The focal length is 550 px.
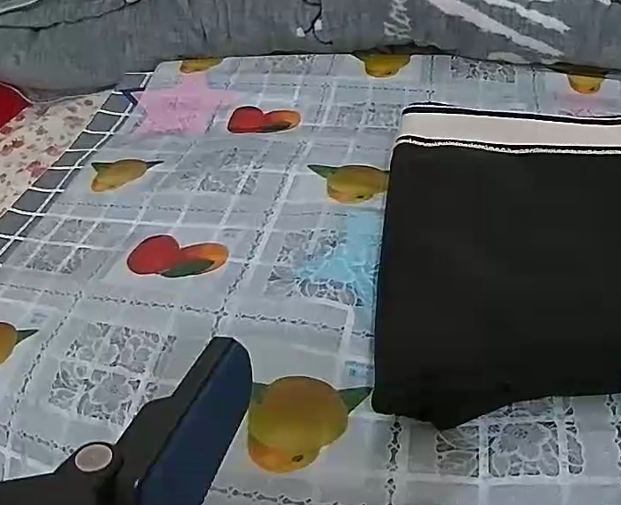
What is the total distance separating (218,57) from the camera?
0.72 metres

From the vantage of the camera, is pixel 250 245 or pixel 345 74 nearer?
pixel 250 245

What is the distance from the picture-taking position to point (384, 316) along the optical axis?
0.33 meters

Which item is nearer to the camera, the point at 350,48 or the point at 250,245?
the point at 250,245

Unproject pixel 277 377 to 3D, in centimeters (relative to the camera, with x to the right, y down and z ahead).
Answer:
(-2.1, 7.4, 32.4)

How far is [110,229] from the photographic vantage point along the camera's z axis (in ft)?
1.53

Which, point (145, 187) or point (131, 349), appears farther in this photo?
point (145, 187)

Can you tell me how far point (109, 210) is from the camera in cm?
48.8

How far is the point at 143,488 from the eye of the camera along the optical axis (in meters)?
0.08

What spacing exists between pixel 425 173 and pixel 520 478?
0.25m

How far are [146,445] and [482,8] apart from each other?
603 millimetres

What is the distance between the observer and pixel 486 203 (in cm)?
38.1

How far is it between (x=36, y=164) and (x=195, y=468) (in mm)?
598

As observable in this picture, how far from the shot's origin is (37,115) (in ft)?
2.31

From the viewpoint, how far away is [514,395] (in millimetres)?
276

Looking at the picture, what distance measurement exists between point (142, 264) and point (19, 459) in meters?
0.18

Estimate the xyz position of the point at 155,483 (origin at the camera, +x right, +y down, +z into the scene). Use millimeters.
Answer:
(-26, 36, 79)

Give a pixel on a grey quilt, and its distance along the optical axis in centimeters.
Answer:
(446, 8), 56.7 centimeters
